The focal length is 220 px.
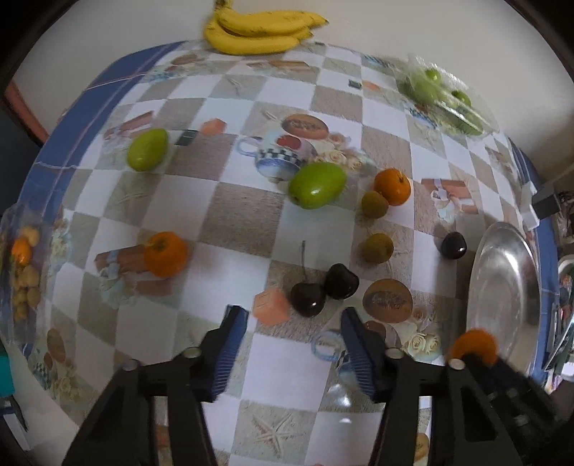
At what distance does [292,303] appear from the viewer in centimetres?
16.6

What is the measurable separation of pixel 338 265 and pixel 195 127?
0.218 meters

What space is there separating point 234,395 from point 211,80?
0.382 meters

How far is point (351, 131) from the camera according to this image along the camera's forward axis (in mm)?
221

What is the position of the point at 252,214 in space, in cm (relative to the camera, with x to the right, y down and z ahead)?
(-3.4, -3.3, 19.0)

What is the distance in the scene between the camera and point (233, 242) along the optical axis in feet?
0.599

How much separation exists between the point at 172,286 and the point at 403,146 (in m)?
0.294

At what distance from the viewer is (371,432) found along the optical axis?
0.147 meters

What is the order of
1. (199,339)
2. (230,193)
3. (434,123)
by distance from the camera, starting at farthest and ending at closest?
1. (434,123)
2. (230,193)
3. (199,339)

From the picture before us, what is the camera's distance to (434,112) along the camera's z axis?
0.256 meters

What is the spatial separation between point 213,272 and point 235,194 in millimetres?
74

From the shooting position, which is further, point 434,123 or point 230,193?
point 434,123

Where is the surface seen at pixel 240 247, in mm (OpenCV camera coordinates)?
(-42, -4, 182)

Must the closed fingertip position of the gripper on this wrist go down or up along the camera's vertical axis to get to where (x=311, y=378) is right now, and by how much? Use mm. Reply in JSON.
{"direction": "down", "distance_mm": 69}

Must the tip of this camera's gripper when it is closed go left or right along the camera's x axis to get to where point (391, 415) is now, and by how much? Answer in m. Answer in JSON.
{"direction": "right", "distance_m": 0.030}

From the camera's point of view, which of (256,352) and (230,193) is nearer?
(256,352)

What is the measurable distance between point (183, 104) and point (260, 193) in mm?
182

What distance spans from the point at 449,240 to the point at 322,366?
0.175 m

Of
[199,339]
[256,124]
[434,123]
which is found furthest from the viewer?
[434,123]

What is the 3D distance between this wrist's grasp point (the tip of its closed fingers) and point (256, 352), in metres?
0.062

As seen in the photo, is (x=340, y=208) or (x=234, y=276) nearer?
(x=234, y=276)

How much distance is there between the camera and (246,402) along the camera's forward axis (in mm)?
151

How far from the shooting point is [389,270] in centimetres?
18.8

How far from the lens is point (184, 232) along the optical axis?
18.1cm

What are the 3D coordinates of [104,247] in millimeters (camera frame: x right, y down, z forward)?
(-194, -5, 169)

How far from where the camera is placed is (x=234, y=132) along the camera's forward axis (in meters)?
0.209

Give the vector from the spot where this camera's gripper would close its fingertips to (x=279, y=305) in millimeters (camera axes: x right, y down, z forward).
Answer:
(-9, 7, 42)
